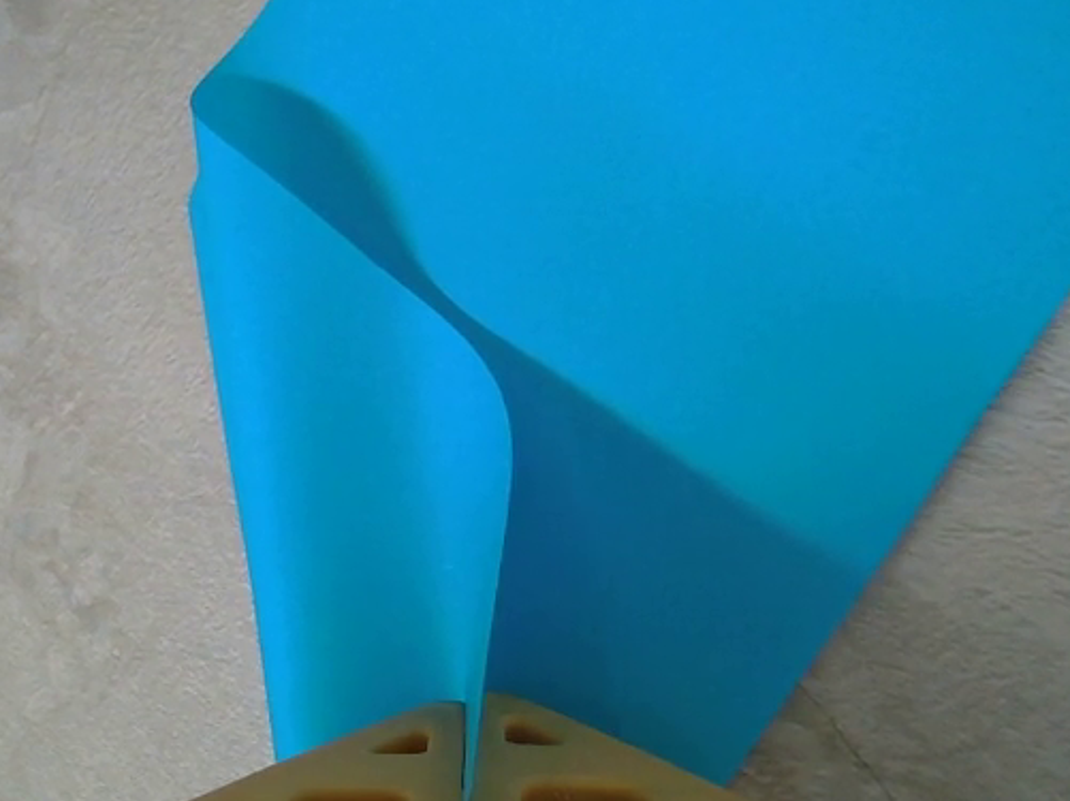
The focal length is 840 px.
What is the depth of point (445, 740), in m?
0.080
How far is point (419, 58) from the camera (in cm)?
9.9
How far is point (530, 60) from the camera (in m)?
0.092
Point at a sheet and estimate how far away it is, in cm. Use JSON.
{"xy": [748, 203], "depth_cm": 8.1}
